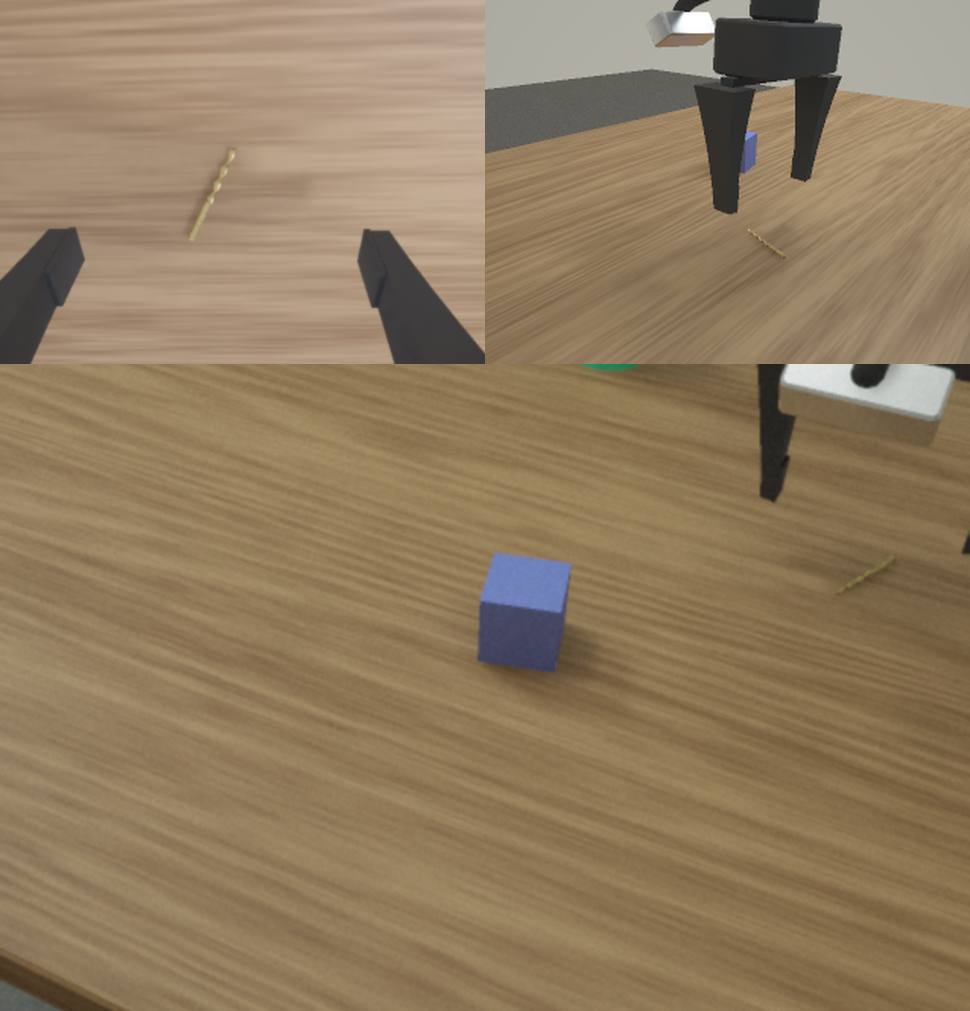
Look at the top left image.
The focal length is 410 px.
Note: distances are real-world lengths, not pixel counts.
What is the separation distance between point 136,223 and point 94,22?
0.308 feet

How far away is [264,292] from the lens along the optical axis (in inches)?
8.83

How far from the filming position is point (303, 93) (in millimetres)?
162

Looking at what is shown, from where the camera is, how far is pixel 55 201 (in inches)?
7.72

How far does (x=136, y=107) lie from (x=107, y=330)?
14.7 centimetres

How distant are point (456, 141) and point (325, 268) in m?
0.089

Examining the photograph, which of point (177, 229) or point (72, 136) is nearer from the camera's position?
point (72, 136)

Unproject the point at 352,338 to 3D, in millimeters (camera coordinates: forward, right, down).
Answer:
(243, 65, 93)

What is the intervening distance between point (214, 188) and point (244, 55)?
6.1 cm

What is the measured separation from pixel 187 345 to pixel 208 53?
7.07 inches

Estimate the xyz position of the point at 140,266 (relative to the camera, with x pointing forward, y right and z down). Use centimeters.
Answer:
(21.7, -5.4, 4.5)

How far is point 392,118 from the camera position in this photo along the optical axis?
16.6cm

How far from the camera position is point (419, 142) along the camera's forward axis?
17.2 cm

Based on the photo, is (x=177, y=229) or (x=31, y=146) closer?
(x=31, y=146)

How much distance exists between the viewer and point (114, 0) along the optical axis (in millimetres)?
146

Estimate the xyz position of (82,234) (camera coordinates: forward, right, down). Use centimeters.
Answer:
(20.7, -8.0, 2.6)

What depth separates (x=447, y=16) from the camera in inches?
5.68

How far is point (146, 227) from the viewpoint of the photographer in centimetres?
20.2

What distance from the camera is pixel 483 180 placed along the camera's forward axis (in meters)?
0.181

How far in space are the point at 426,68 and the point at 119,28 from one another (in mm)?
117
